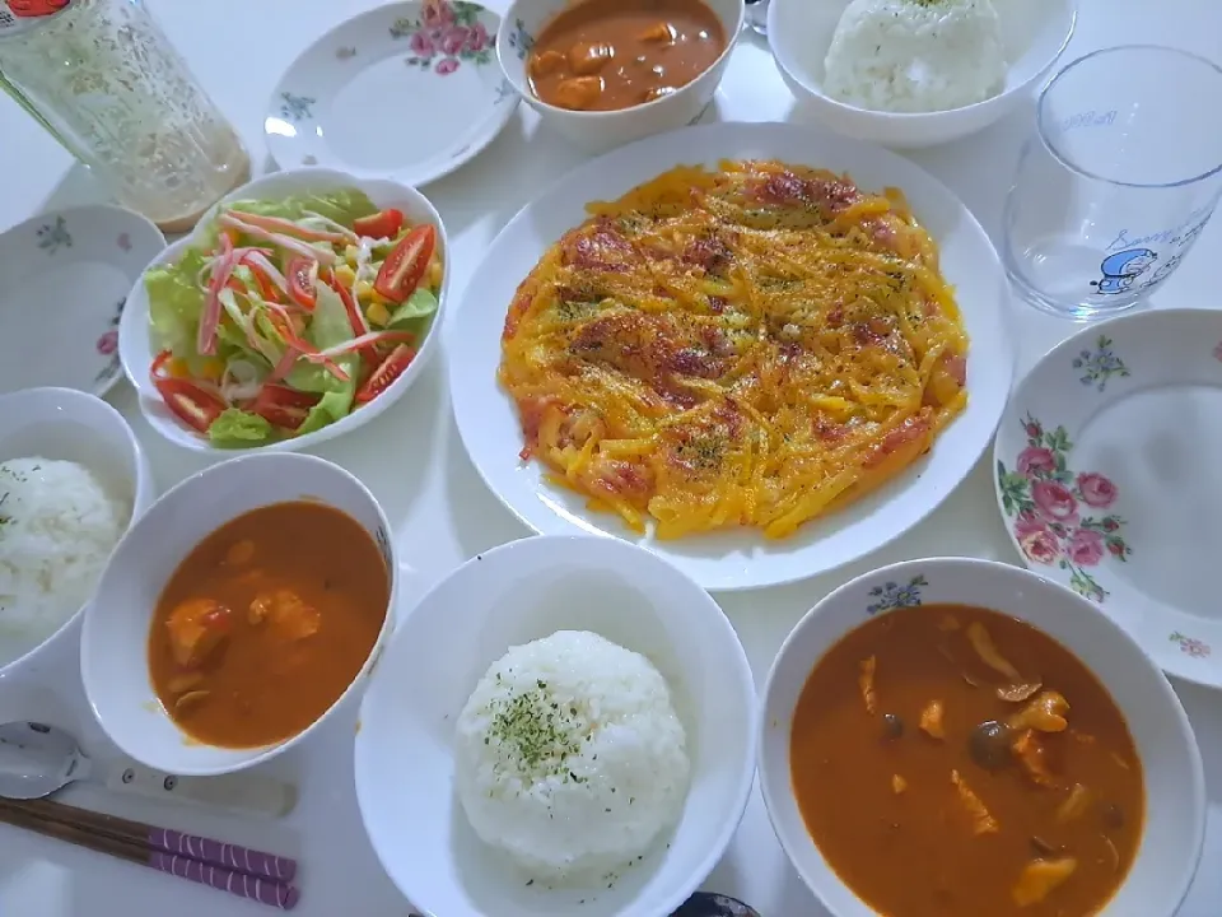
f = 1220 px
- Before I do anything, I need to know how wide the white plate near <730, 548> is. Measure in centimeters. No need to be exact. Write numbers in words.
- twenty-four centimetres
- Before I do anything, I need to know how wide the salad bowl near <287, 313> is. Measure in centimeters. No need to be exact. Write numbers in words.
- sixteen centimetres
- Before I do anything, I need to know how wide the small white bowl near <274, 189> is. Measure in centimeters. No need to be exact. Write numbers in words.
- seventeen centimetres
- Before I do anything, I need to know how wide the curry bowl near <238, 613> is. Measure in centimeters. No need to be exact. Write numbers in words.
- fourteen centimetres
